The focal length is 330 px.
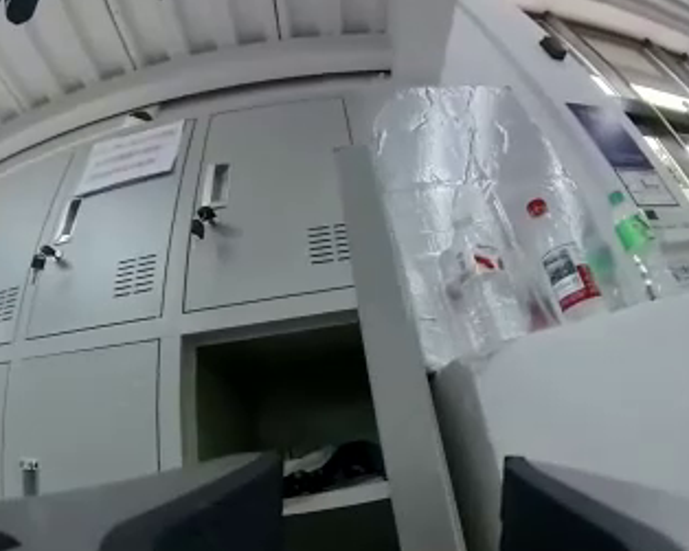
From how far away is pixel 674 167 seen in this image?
1.302 meters

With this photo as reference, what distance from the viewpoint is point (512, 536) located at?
0.066 metres

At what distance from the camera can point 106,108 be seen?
134.9 centimetres

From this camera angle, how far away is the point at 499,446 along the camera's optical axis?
284 millimetres

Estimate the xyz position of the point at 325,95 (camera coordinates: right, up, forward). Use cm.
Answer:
(-4.4, 36.1, 62.9)

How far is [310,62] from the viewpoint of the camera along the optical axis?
1.372m

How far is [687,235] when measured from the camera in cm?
94.4

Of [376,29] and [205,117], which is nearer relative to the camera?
[205,117]

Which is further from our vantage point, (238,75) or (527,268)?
(238,75)

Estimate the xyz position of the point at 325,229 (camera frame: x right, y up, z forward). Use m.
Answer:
(-0.027, 0.066, 0.478)

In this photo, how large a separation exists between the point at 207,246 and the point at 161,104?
1.377m

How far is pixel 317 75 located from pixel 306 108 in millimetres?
1035

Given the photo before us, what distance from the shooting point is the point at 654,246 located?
1.497 feet

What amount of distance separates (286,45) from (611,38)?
152.86 inches

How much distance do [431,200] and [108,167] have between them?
1.973 feet

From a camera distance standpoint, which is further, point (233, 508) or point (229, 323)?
point (229, 323)

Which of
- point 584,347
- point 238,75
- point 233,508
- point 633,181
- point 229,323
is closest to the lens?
point 233,508

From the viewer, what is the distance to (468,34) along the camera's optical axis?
1.671 meters

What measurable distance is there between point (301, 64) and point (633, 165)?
158.2 cm

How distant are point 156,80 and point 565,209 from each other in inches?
66.29

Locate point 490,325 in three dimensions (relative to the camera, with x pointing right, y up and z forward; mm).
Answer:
(191, -66, 404)

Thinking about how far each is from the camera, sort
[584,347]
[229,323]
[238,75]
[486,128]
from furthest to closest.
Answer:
[238,75], [486,128], [229,323], [584,347]

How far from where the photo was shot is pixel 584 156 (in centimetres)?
114.0
